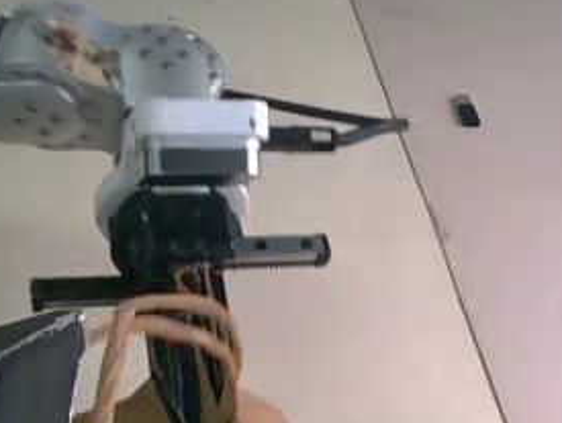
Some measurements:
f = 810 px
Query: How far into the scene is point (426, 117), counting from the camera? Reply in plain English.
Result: The range from the camera to point (426, 117) is 61.4 cm.
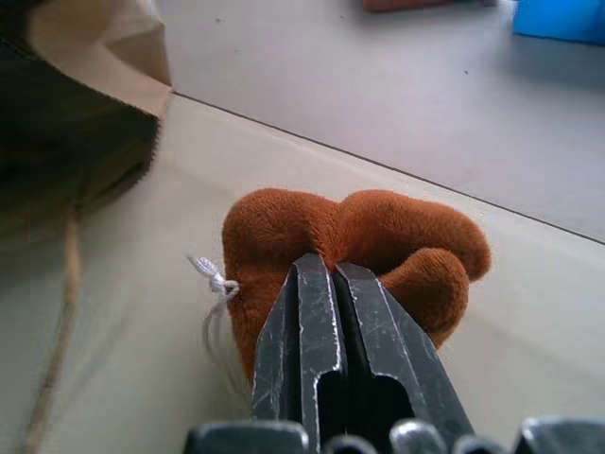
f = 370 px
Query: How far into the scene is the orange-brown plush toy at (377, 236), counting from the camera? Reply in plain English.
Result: The range from the camera to the orange-brown plush toy at (377, 236) is 10.3 cm.
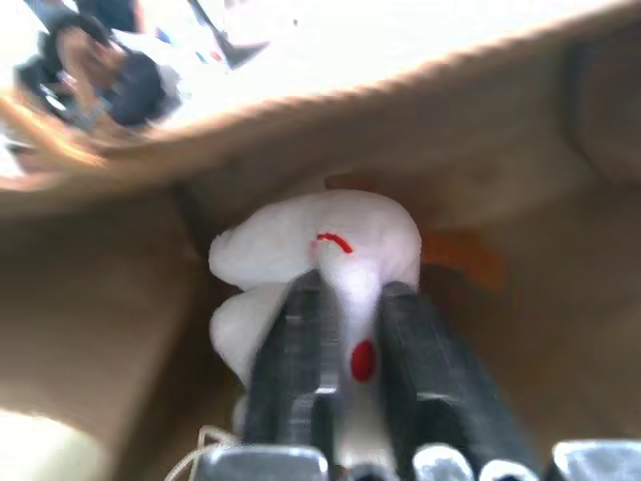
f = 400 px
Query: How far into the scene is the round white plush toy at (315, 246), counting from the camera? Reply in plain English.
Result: The range from the camera to the round white plush toy at (315, 246) is 9.7 cm.
